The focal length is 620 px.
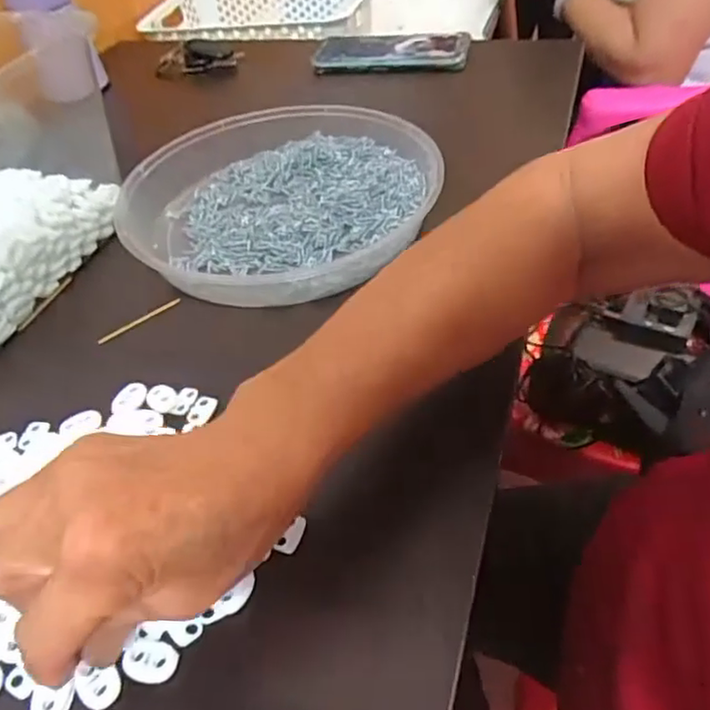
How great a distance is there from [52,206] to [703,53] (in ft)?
2.927

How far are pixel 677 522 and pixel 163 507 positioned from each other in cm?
20.4

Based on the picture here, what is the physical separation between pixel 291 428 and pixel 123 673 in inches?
4.89

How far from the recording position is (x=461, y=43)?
0.653 meters

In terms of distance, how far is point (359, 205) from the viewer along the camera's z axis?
1.486ft

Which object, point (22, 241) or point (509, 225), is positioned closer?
point (509, 225)

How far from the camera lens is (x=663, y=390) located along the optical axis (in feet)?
2.133

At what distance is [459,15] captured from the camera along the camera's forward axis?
126.3 cm

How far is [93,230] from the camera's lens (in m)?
0.462

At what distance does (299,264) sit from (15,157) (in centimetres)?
35.1

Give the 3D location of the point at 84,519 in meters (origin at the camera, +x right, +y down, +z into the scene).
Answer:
(-0.084, 0.051, 0.192)

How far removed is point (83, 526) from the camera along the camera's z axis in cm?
19.1

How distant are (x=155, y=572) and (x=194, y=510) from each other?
0.87 inches

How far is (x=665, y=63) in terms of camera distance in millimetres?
889

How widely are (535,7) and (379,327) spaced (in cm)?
100.7

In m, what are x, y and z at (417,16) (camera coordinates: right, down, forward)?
(0.124, -0.676, 1.230)

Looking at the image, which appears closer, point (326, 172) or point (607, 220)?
point (607, 220)

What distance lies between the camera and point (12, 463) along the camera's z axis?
329mm

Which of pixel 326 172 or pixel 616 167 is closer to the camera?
pixel 616 167

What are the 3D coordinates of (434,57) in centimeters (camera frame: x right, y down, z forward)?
(8.4, -31.2, 64.6)

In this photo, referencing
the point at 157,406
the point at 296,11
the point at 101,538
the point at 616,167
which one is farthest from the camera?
the point at 296,11

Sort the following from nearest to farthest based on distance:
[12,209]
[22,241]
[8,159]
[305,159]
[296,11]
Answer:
[22,241]
[12,209]
[305,159]
[8,159]
[296,11]

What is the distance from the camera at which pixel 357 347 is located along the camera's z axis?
0.824 feet
